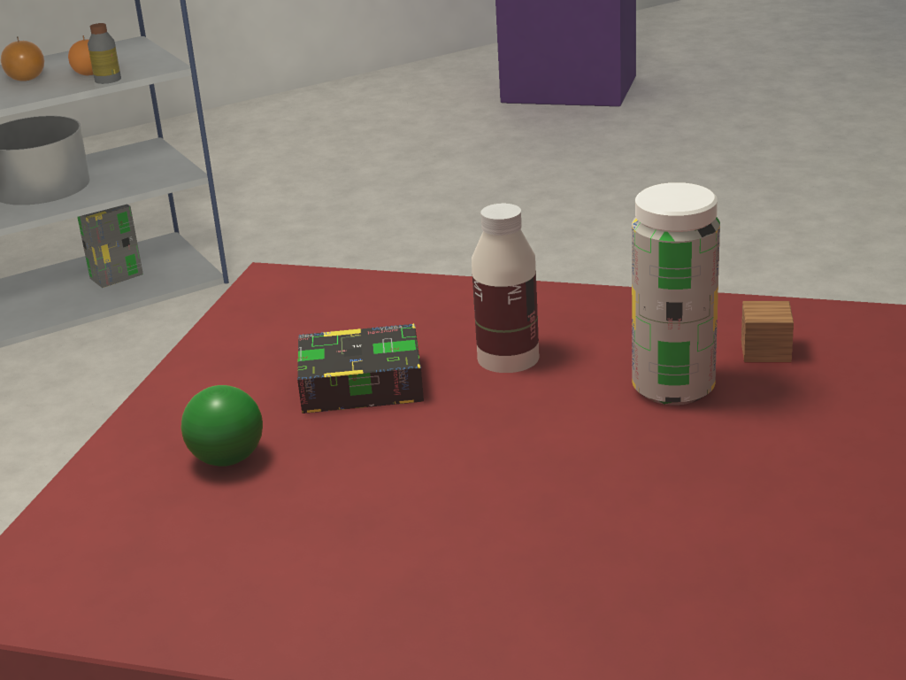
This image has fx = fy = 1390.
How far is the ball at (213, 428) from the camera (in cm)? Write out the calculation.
True size ≈ 5.4 cm
Edge pixels: (186, 443), (257, 407)
Apparent size = √((257 − 186)² + (443 − 407)²) = 80 px
Distance = focal length × true size ÷ apparent size = 1390 × 5.4 ÷ 80 = 93.8 cm
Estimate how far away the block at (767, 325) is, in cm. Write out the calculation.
True size ≈ 4.7 cm
Edge pixels: (767, 301), (767, 362)
Apparent size = 362 − 301 = 61 px
Distance = focal length × true size ÷ apparent size = 1390 × 4.7 ÷ 61 = 107.1 cm
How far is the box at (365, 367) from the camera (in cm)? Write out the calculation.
True size ≈ 9.1 cm
Edge pixels: (297, 374), (419, 362)
Apparent size = √((419 − 297)² + (374 − 362)²) = 123 px
Distance = focal length × true size ÷ apparent size = 1390 × 9.1 ÷ 123 = 102.8 cm
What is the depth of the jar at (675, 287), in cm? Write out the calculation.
True size ≈ 16.0 cm
Edge pixels: (675, 182), (675, 404)
Apparent size = 404 − 182 = 222 px
Distance = focal length × true size ÷ apparent size = 1390 × 16.0 ÷ 222 = 100.2 cm
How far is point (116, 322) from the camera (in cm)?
278.8
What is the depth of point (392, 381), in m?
1.032
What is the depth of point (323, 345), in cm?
106.8
